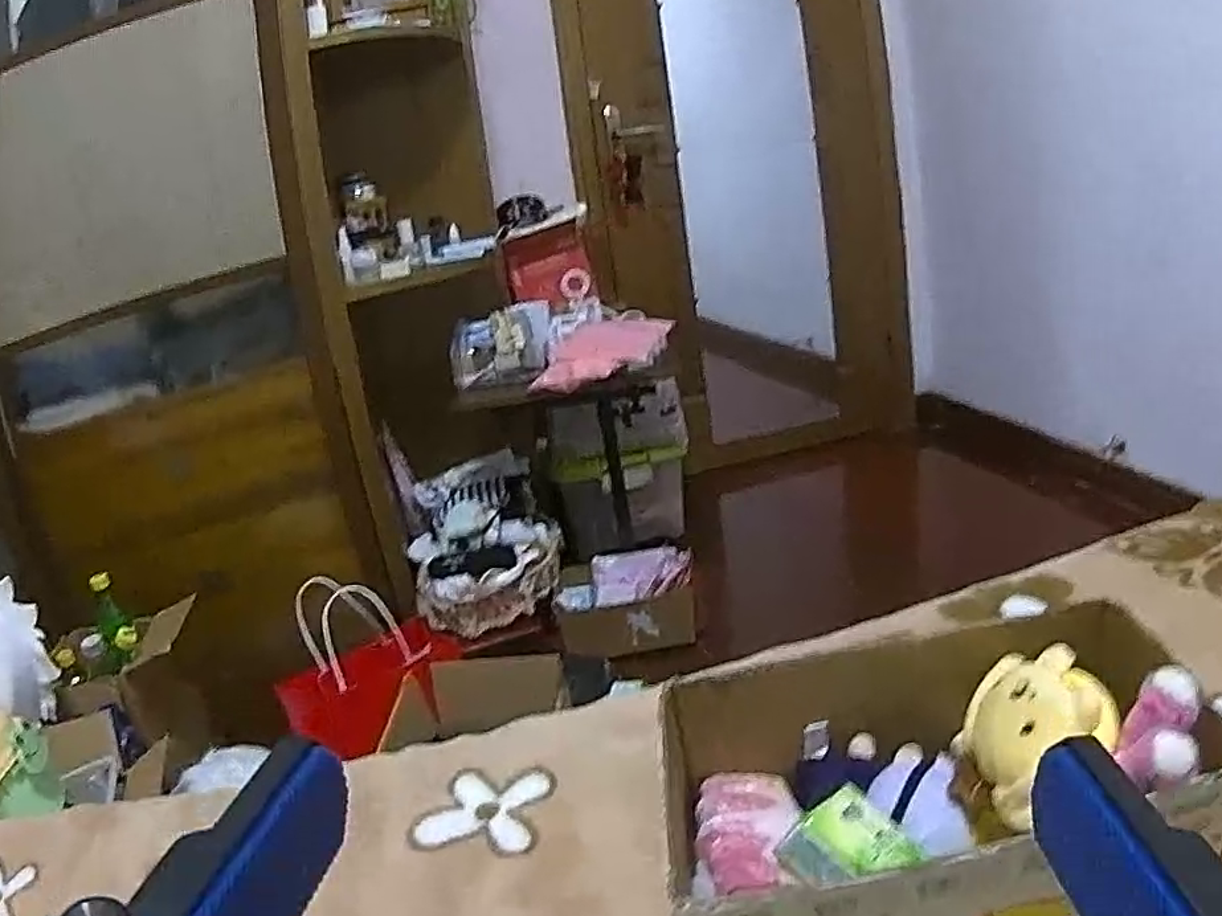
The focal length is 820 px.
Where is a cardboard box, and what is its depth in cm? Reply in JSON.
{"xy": [661, 621], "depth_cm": 139.3}
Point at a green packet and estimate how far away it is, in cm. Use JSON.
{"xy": [845, 842], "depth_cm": 30.9}
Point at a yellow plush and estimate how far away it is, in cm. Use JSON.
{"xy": [1029, 704], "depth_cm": 32.6}
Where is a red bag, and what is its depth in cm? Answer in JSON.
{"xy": [338, 704], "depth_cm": 88.5}
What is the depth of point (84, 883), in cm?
39.6
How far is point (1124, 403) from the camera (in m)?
1.660
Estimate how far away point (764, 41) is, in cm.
191.5
